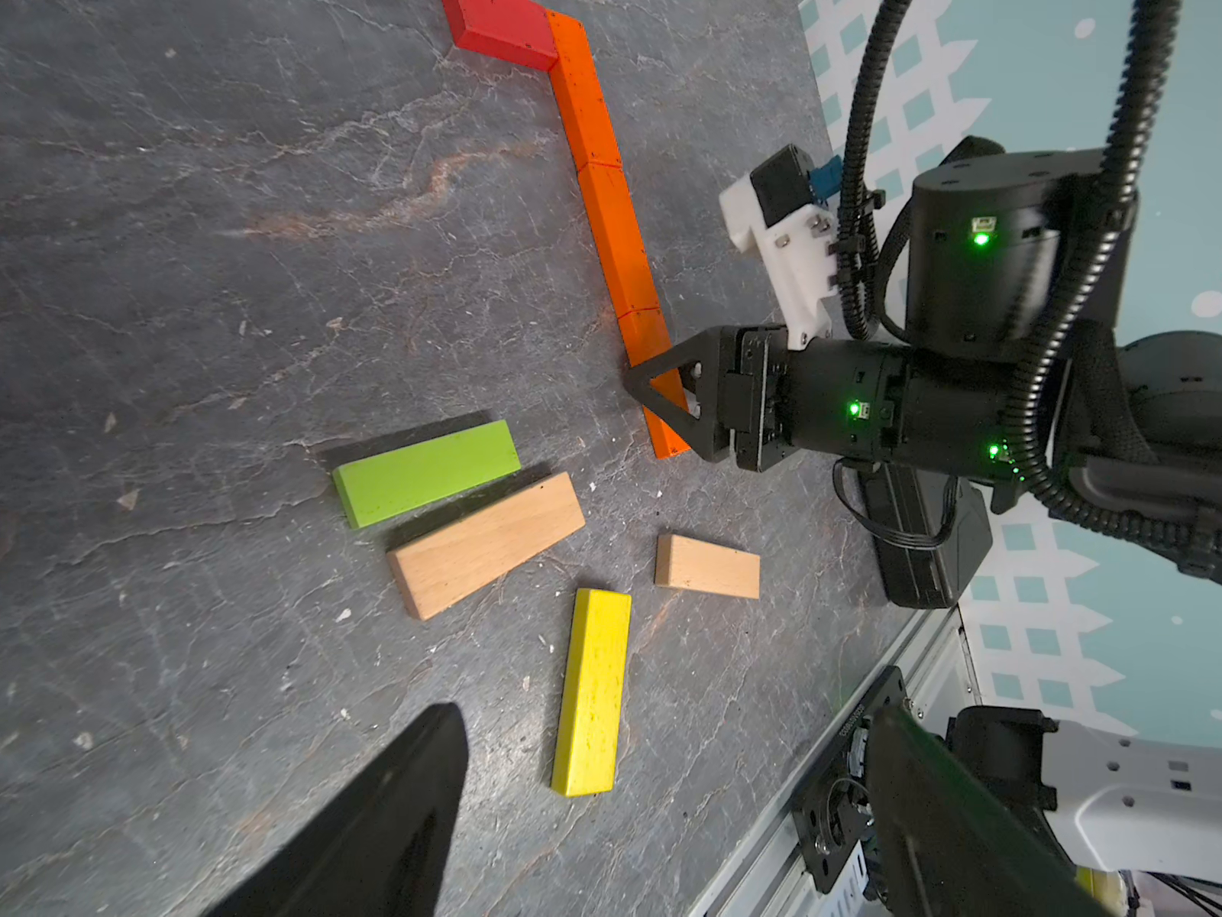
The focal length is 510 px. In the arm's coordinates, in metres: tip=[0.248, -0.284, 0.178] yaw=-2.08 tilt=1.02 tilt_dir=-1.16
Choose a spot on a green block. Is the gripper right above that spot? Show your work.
Green block: pixel (393, 482)
Going straight down, the gripper lands at: (381, 662)
Gap right in the image: about -0.008 m, ignoring height (the point only appears right of the landing spot because of the viewpoint)
Gap up in the image: about 0.066 m
Image right, in the arm's axes = (cos(yaw), sin(yaw)) = (cos(-2.08), sin(-2.08)) = (-0.487, -0.873)
Image up, in the arm's axes = (-sin(yaw), cos(yaw)) = (0.873, -0.487)
Move = gap right * image right + gap up * image up = -0.008 * (-0.487, -0.873) + 0.066 * (0.873, -0.487) = (0.062, -0.025) m
Target = tip + move = (0.248, -0.284) + (0.062, -0.025) = (0.310, -0.309) m
Distance to move = sqrt(0.062^2 + (-0.025)^2) = 0.067 m
Lined up (within 0.02 m)? 0.067 >= 0.02, so no
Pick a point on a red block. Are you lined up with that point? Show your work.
Red block: pixel (500, 30)
Going straight down, the gripper lands at: (381, 662)
Gap right in the image: about 0.013 m
Gap up in the image: about 0.307 m
Image right, in the arm's axes = (cos(yaw), sin(yaw)) = (cos(-2.08), sin(-2.08)) = (-0.487, -0.873)
Image up, in the arm's axes = (-sin(yaw), cos(yaw)) = (0.873, -0.487)
Move = gap right * image right + gap up * image up = 0.013 * (-0.487, -0.873) + 0.307 * (0.873, -0.487) = (0.262, -0.161) m
Target = tip + move = (0.248, -0.284) + (0.262, -0.161) = (0.510, -0.445) m
Distance to move = sqrt(0.262^2 + (-0.161)^2) = 0.308 m
Lined up (within 0.02 m)? 0.308 >= 0.02, so no
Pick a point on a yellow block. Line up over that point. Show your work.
Yellow block: pixel (602, 609)
Going straight down, the gripper lands at: (381, 662)
Gap right in the image: about 0.101 m
Gap up in the image: about 0.018 m
Image right, in the arm's axes = (cos(yaw), sin(yaw)) = (cos(-2.08), sin(-2.08)) = (-0.487, -0.873)
Image up, in the arm's axes = (-sin(yaw), cos(yaw)) = (0.873, -0.487)
Move = gap right * image right + gap up * image up = 0.101 * (-0.487, -0.873) + 0.018 * (0.873, -0.487) = (-0.033, -0.097) m
Target = tip + move = (0.248, -0.284) + (-0.033, -0.097) = (0.215, -0.381) m
Distance to move = sqrt((-0.033)^2 + (-0.097)^2) = 0.102 m
Lined up already (within 0.02 m)? 0.102 >= 0.02, so no
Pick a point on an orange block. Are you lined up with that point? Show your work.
Orange block: pixel (602, 179)
Going straight down, the gripper lands at: (381, 662)
Gap right in the image: about 0.088 m
Gap up in the image: about 0.261 m
Image right, in the arm's axes = (cos(yaw), sin(yaw)) = (cos(-2.08), sin(-2.08)) = (-0.487, -0.873)
Image up, in the arm's axes = (-sin(yaw), cos(yaw)) = (0.873, -0.487)
Move = gap right * image right + gap up * image up = 0.088 * (-0.487, -0.873) + 0.261 * (0.873, -0.487) = (0.185, -0.204) m
Target = tip + move = (0.248, -0.284) + (0.185, -0.204) = (0.433, -0.488) m
Distance to move = sqrt(0.185^2 + (-0.204)^2) = 0.275 m
Lined up (within 0.02 m)? 0.275 >= 0.02, so no
